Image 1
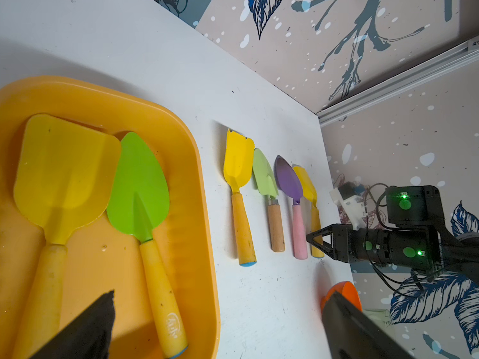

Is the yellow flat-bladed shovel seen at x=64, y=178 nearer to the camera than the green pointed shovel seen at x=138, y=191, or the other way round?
The yellow flat-bladed shovel
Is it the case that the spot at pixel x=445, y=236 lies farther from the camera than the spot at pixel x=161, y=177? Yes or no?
Yes
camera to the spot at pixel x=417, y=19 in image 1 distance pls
53.2 cm
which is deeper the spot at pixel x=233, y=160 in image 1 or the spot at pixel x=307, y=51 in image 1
The spot at pixel x=307, y=51 in image 1
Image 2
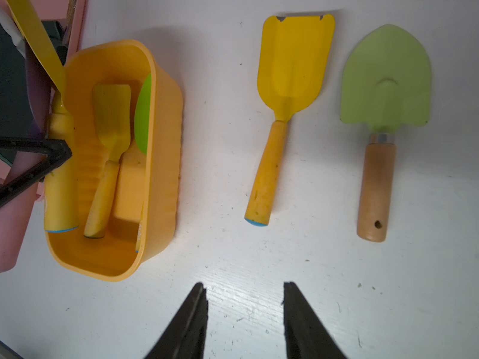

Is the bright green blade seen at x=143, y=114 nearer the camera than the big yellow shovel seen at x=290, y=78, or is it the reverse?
The big yellow shovel
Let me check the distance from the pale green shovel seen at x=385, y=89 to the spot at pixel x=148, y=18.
32.3 cm
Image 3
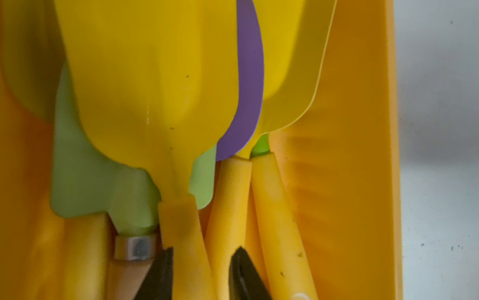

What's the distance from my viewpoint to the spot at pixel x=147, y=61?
9.2 cm
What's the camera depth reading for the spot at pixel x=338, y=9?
13.4 cm
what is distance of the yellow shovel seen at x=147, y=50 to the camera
9.1 cm
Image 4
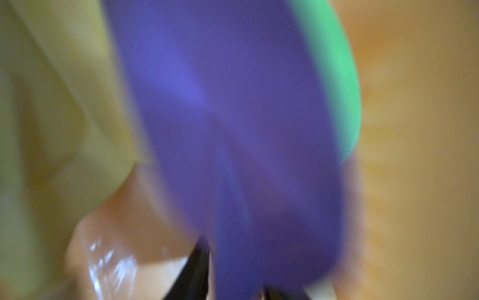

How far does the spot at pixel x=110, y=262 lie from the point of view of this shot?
8.9 cm
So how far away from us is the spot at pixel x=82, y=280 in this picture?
8.9 cm
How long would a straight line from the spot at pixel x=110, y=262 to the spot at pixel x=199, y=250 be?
5.0 cm
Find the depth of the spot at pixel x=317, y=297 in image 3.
14.8 cm
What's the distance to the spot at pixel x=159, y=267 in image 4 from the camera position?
8.9 cm
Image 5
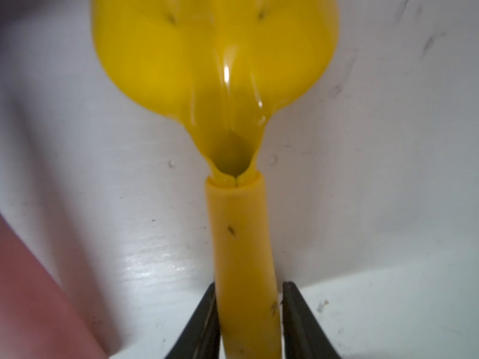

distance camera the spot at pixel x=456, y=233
9.2 cm
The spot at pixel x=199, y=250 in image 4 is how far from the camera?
8.2 cm
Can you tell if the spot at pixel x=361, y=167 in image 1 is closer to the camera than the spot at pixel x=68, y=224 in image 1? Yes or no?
No
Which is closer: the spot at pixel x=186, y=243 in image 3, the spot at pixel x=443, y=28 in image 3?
The spot at pixel x=186, y=243 in image 3
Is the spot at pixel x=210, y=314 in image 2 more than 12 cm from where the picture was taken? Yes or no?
Yes
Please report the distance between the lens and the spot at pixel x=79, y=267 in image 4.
8.8 cm
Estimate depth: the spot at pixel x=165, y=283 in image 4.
9.1 cm
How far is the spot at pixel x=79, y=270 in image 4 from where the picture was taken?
8.8 cm
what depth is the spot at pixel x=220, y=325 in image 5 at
7.9 cm
